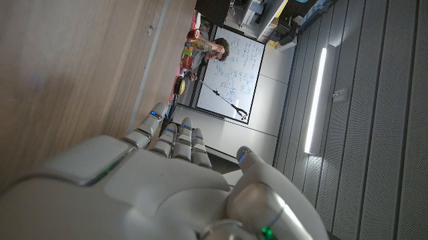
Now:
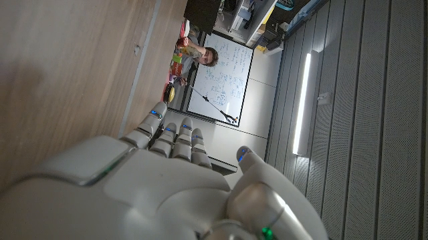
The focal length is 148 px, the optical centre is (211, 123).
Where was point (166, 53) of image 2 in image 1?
[178, 42]
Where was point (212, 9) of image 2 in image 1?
[223, 3]
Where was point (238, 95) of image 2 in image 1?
[248, 92]
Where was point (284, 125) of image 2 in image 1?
[296, 123]
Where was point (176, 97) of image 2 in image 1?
[185, 92]
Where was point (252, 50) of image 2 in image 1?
[264, 45]
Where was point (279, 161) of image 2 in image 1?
[290, 159]
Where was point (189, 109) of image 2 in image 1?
[198, 105]
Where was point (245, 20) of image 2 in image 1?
[257, 14]
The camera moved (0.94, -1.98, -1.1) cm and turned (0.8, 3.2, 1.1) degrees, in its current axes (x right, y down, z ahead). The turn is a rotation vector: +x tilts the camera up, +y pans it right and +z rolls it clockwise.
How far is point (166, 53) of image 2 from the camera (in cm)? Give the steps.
Same point in image 1: (178, 42)
Lens distortion: small, but non-square pixels can throw off triangulation
Depth by eye ≈ 45.6 cm
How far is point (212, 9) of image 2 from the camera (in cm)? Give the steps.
Same point in image 1: (223, 3)
Lens distortion: small, but non-square pixels can throw off triangulation
Depth by eye ≈ 79.5 cm
